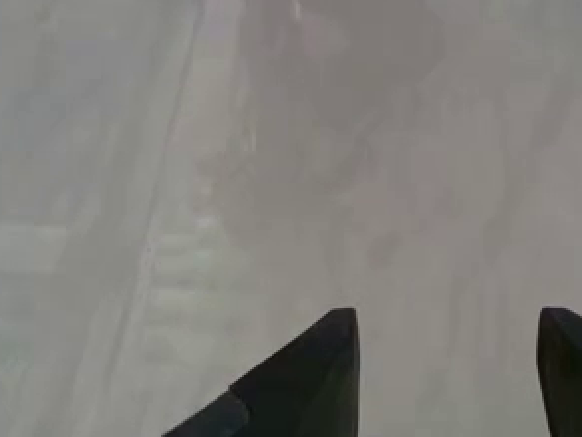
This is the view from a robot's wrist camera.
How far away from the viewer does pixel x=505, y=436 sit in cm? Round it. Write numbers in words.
Fifteen centimetres
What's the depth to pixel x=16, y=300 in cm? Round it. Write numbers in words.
Seventeen centimetres
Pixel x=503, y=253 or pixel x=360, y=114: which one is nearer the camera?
Pixel x=503, y=253
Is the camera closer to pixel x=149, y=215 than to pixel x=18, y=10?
Yes
